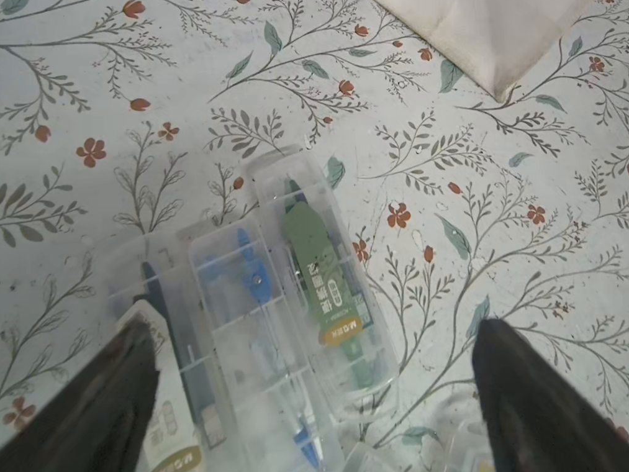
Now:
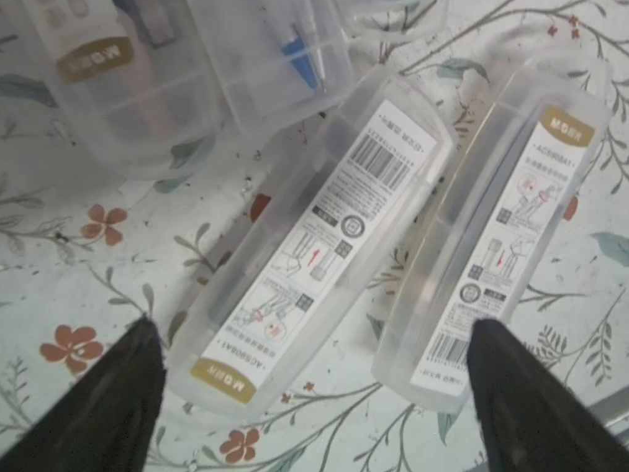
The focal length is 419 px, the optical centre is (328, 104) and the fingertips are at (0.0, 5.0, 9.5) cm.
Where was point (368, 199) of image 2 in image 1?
out of view
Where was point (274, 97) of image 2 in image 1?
out of view
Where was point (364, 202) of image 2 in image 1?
out of view
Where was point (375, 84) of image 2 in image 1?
[358, 460]
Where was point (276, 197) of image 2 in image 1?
out of view
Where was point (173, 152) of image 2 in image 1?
out of view
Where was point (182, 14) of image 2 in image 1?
[230, 420]
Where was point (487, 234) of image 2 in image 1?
out of view
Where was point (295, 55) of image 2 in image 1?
[303, 443]
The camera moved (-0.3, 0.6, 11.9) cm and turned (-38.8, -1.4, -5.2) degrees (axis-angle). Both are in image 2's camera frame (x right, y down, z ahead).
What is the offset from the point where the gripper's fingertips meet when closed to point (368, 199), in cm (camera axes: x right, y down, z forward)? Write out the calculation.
Match in image 1: out of view, so can't triangulate
Estimated depth ≈ 14.0 cm
Right of the camera ≈ 1.3 cm
Down from the camera ≈ 3.0 cm
From the fingertips = (right, down, depth) - fingertips = (1.3, 3.0, 14.0) - (0.0, 5.0, 9.5) = (1.3, -2.0, 4.5) cm
Would closing now pinch that exact spot? no
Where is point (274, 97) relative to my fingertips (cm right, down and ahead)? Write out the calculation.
Match in image 1: out of view, so can't triangulate
Estimated depth ≈ 13.6 cm
Right of the camera = (x - centre x) * depth / focal length = (274 - 328) * 13.6 / 419 = -1.8 cm
Down from the camera = (y - centre y) * depth / focal length = (97 - 104) * 13.6 / 419 = -0.2 cm
From the fingertips = (right, down, depth) - fingertips = (-1.8, -0.2, 13.6) - (0.0, 5.0, 9.5) = (-1.8, -5.2, 4.1) cm
Would closing now pinch that exact spot? no
